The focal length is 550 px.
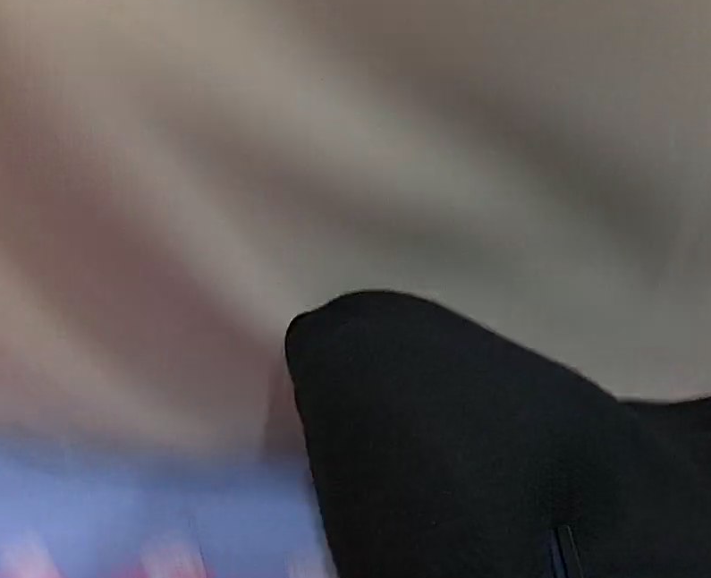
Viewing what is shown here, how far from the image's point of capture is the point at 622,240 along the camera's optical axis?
7.98 inches

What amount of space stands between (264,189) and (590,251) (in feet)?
0.42

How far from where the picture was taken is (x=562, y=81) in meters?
0.18

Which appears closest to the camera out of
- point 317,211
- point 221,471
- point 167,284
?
point 317,211

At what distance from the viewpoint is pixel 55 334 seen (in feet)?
0.88

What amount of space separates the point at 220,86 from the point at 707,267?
0.680 ft

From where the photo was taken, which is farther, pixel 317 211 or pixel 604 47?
pixel 317 211

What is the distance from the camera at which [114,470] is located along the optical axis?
0.32 metres

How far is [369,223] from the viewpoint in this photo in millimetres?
209

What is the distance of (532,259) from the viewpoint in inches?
8.31

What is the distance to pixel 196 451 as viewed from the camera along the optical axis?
1.038 ft

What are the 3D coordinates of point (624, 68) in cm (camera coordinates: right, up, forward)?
(9.0, 8.5, 17.2)

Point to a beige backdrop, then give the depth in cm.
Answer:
(498, 88), 18.0 cm

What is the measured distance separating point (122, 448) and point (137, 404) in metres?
0.05

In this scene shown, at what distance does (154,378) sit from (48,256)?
8.7 cm

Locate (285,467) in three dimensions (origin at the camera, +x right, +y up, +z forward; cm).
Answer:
(-4.5, -10.4, 31.9)

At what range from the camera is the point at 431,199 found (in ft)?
0.66

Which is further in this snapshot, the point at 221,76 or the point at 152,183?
the point at 152,183
